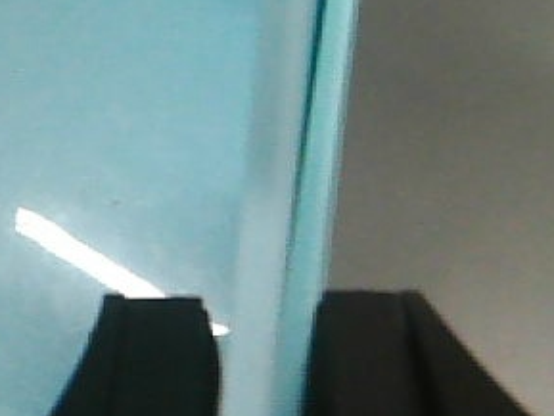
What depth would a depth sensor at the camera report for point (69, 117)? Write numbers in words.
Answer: twenty-three centimetres
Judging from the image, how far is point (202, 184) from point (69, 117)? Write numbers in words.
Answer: four centimetres
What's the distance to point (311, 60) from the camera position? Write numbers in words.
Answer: twelve centimetres
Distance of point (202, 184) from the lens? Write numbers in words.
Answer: twenty-four centimetres
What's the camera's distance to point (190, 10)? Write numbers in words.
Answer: twenty-three centimetres
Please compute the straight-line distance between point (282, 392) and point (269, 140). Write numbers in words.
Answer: three centimetres
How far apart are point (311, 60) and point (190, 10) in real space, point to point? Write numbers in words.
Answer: twelve centimetres
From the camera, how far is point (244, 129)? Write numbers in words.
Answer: twenty-four centimetres
